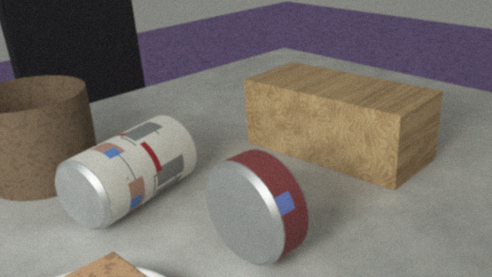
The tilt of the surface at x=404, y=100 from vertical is 90 deg.
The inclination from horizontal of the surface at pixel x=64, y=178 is 90 deg.
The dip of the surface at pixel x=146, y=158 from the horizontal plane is 56 deg.
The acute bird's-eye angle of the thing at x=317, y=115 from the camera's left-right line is 44 deg.
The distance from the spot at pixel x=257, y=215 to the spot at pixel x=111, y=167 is 0.145 m.
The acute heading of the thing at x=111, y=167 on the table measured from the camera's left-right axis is 56 deg.
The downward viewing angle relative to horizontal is 23 deg.
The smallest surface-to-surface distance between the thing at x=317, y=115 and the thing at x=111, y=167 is 0.096 m.
